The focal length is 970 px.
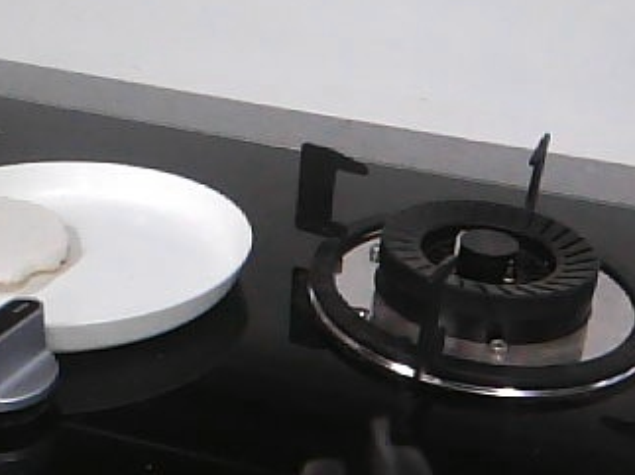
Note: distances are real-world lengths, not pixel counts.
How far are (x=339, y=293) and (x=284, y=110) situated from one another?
33.5 cm

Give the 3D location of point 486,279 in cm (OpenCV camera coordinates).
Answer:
(8.2, 2.1, 46.9)

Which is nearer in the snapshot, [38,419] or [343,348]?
[38,419]

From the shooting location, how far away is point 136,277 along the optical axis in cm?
48.1

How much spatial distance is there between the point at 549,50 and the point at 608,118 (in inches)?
2.70

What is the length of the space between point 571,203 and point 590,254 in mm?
158

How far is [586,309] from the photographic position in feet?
1.53

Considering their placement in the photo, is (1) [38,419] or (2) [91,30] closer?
(1) [38,419]

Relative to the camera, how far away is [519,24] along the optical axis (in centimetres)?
70.7

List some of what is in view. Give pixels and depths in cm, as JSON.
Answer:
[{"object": "plate", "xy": [150, 260], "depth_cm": 50.0}]

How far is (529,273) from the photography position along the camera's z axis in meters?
0.48

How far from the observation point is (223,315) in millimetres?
468

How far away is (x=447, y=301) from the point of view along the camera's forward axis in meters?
0.44

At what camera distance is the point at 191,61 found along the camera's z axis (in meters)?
0.79

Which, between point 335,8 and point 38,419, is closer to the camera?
point 38,419

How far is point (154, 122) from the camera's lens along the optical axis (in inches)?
28.32

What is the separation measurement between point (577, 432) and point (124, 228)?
0.27 meters

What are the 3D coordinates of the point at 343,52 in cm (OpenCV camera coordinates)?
(2.0, -14.4, 75.4)
